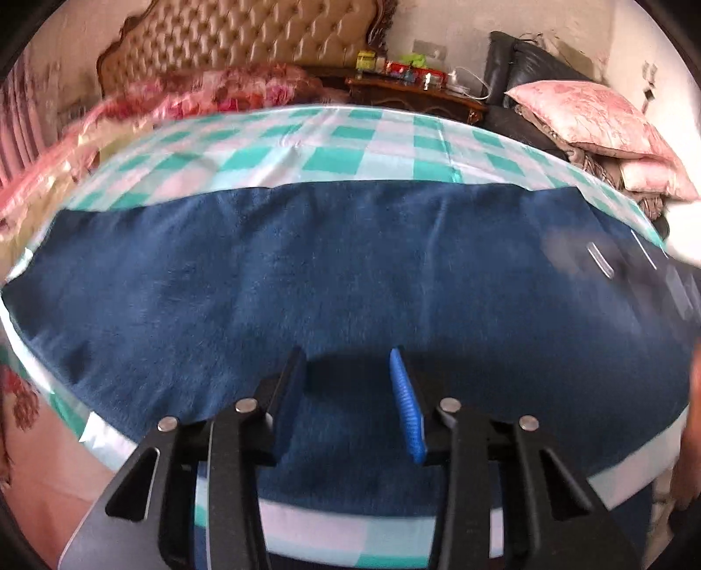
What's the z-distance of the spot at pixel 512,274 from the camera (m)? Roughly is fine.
0.16 metres
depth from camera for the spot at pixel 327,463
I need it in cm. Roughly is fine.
10 centimetres
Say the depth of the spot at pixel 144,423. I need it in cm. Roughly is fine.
10 centimetres
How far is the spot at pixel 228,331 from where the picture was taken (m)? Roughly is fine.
0.13 metres
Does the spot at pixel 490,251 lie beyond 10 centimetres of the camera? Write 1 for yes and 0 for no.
1
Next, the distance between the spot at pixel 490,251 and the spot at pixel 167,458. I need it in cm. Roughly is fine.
21 centimetres
